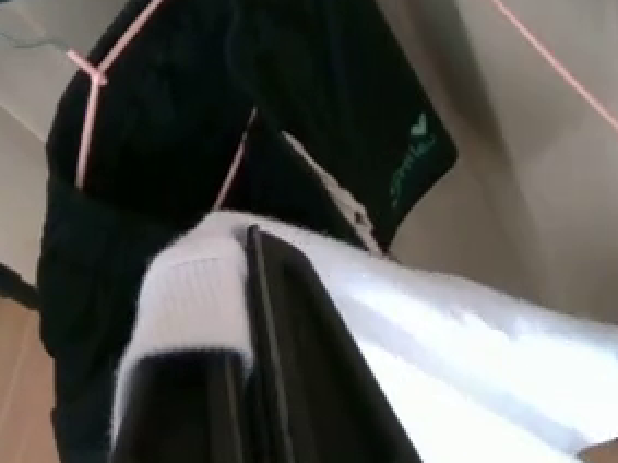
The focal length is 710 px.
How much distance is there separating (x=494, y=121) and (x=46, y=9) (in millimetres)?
451

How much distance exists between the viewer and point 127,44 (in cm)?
42.2

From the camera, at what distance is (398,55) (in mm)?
613

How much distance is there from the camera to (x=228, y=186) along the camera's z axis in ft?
1.65

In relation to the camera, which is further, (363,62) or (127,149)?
(363,62)

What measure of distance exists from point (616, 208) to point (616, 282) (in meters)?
0.20

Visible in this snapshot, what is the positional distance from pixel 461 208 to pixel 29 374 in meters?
1.39

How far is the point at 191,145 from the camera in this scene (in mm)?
470

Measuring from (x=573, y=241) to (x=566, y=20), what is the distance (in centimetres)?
37.2

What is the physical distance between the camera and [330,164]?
0.55 m

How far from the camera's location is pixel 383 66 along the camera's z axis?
0.60 metres

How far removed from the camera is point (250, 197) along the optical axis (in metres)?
0.51

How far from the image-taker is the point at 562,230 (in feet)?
3.02

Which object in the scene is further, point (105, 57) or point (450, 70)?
point (450, 70)

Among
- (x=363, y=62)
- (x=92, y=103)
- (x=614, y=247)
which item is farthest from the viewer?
(x=614, y=247)

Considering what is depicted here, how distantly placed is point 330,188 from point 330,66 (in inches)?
3.50

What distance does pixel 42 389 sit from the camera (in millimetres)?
1777

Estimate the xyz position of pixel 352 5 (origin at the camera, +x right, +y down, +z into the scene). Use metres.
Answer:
(0.029, -0.167, 0.553)

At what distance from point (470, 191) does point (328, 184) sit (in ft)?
1.17

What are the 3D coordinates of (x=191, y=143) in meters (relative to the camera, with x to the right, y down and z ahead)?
(-0.079, -0.059, 0.470)

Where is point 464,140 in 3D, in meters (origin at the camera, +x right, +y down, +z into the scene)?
(0.154, -0.092, 0.776)

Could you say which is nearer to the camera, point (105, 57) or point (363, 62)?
point (105, 57)

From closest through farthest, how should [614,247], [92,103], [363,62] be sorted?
[92,103] < [363,62] < [614,247]
